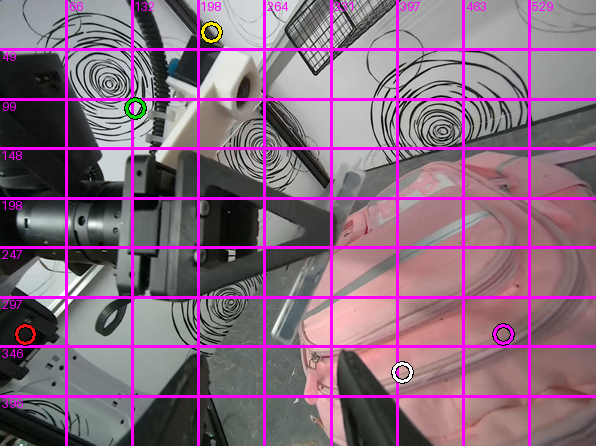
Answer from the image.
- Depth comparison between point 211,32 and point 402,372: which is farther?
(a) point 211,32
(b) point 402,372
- (a)
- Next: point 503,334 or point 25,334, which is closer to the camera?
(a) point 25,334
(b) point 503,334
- (b)
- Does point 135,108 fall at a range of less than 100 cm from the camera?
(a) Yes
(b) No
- (a)
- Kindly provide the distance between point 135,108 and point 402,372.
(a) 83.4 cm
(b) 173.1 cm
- (a)
